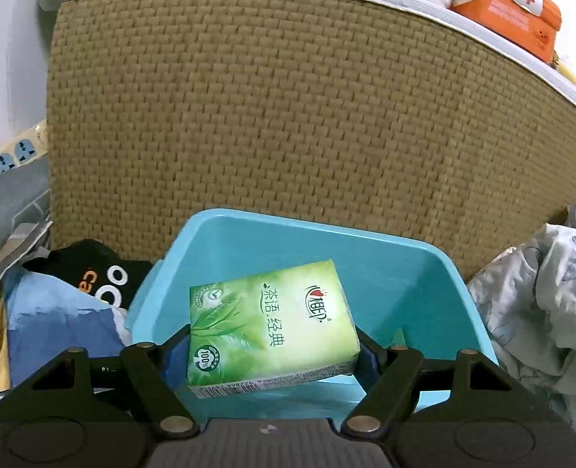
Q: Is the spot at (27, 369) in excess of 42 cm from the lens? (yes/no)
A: No
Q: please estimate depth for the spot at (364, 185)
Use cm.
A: 38.3 cm
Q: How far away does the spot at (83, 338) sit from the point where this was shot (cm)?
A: 25.8 cm
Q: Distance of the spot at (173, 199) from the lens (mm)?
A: 382 mm
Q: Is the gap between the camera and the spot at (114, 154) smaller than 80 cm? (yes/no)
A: Yes
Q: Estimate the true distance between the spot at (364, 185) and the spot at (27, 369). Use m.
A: 0.418 m
